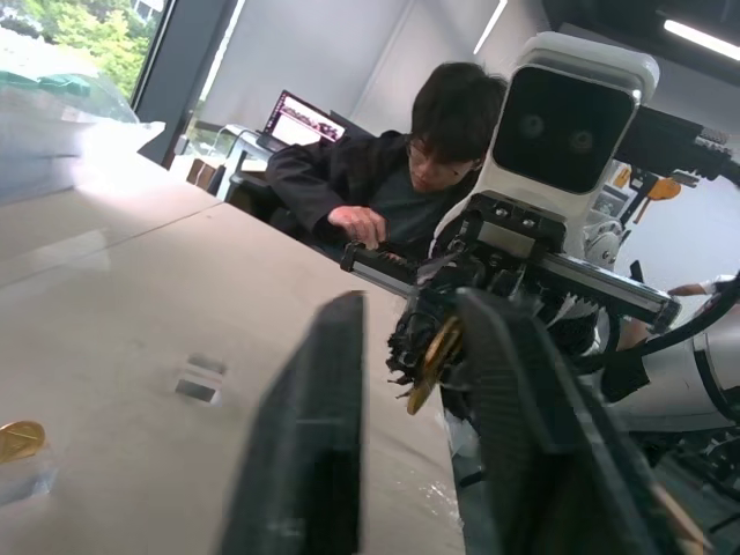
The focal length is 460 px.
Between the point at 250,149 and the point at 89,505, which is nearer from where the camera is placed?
the point at 89,505

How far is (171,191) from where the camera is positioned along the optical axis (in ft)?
2.138

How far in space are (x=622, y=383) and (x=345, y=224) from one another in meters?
0.622

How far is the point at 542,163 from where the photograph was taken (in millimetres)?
155

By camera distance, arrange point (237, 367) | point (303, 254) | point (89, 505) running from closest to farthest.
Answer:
point (89, 505)
point (237, 367)
point (303, 254)

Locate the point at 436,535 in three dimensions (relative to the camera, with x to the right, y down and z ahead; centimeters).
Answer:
(4.3, 17.8, 31.3)

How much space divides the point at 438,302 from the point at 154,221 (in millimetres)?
490

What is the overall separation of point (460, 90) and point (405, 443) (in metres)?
0.699

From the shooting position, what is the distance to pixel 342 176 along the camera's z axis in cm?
96.6

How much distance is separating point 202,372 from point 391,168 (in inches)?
27.45

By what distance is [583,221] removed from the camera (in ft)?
0.538

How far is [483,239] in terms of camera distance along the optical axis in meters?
0.162

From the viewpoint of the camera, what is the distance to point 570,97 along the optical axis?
0.465 ft

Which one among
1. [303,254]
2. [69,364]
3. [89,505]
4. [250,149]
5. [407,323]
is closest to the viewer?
[407,323]

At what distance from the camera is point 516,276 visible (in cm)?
15.8

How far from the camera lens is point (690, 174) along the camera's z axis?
0.483ft

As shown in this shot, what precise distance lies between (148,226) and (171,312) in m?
0.179

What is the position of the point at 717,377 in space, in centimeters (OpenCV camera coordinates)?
(19.6, 5.6, 25.8)

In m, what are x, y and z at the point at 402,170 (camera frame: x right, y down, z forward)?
(0.060, -0.225, 0.944)

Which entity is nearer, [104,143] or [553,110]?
[553,110]

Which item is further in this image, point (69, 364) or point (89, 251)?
point (89, 251)

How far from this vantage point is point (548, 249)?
0.516 feet

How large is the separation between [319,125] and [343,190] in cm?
70.4
